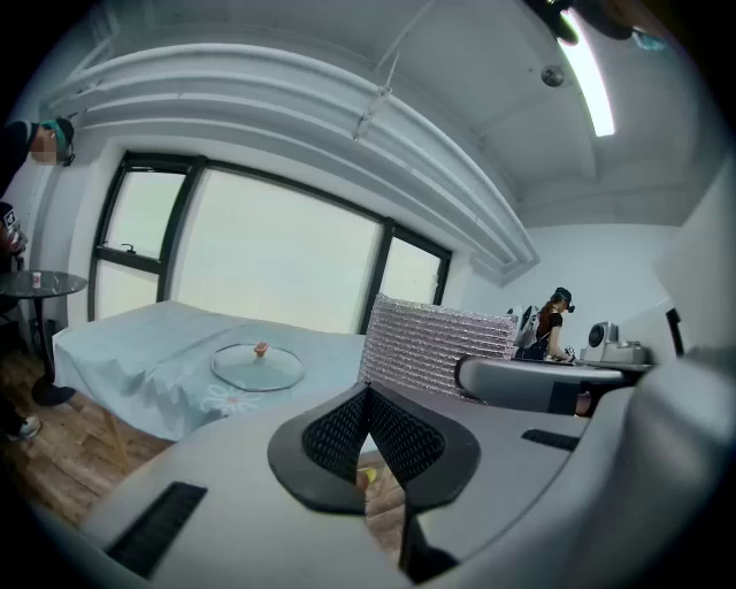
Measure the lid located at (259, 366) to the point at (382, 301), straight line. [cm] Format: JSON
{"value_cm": 54}
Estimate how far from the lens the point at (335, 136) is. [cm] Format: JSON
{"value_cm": 92}
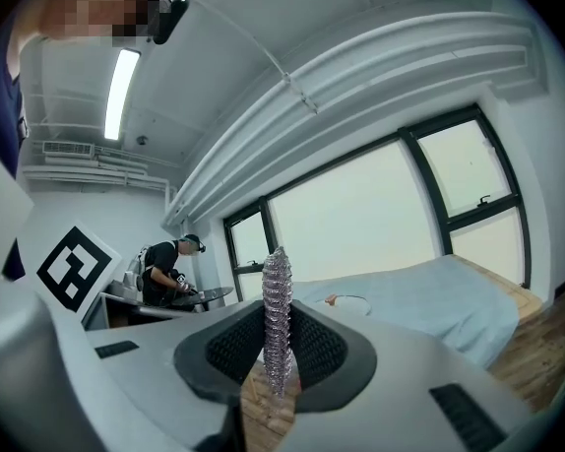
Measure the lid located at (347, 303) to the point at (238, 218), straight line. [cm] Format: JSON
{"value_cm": 198}
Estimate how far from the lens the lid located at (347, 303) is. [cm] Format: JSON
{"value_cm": 60}
